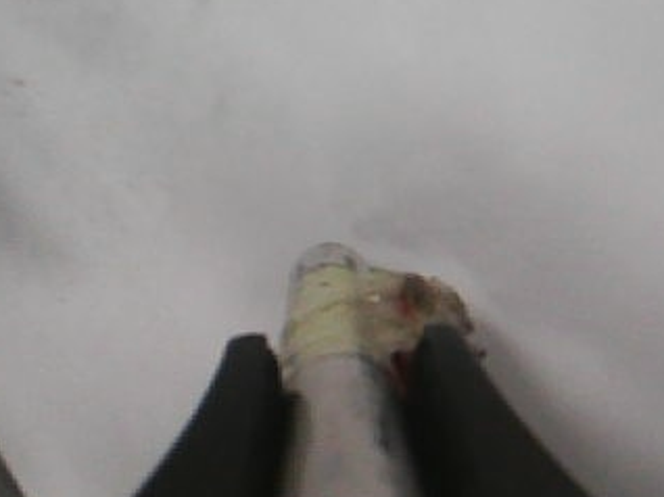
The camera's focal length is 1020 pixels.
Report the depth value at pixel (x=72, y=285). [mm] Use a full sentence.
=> Measured from the camera, pixel (x=72, y=285) is 272 millimetres away.
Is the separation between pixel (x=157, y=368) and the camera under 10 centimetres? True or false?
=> False
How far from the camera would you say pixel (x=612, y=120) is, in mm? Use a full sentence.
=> Seen from the camera, pixel (x=612, y=120) lies at a depth of 181 millimetres.
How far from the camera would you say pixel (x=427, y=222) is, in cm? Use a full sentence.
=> Pixel (x=427, y=222) is at a depth of 20.6 centimetres.
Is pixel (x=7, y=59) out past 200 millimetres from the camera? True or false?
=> True
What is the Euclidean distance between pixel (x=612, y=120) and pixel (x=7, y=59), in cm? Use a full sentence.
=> In the real scene, pixel (x=612, y=120) and pixel (x=7, y=59) are separated by 17.4 centimetres, point to point.
